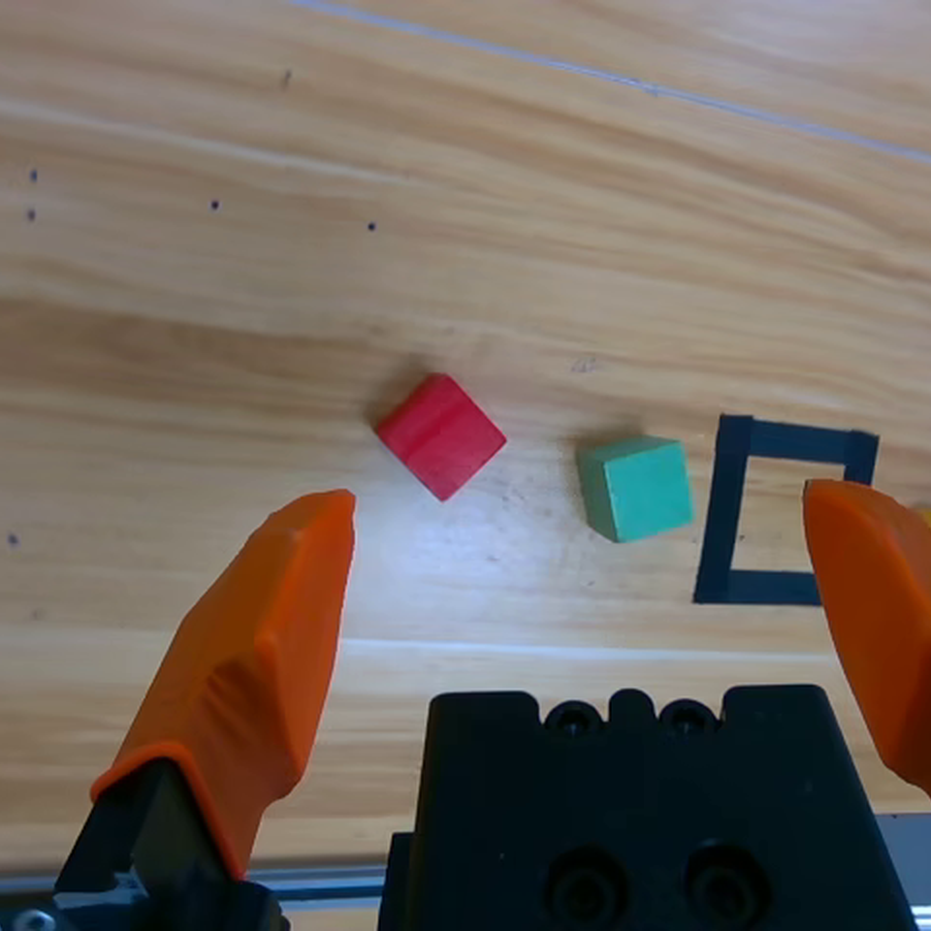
Query: Width across the smooth small red cube located at (441,435), please. Reply in plain English.
Result: The smooth small red cube located at (441,435) has a width of 1.6 inches.
Query: i need the depth for the smooth small red cube located at (441,435)
Reply in plain English.
Result: In camera coordinates, the smooth small red cube located at (441,435) has a depth of 12.7 inches.
Query: Jaw opening for the green cube located at (635,480)? Reply in plain English.
Result: The true width of the green cube located at (635,480) is 1.9 inches.
Query: How far does the green cube located at (635,480) lie from the point of view of this shot? Reply in plain English.
Result: From the viewpoint of this photo, the green cube located at (635,480) is 13.8 inches away.
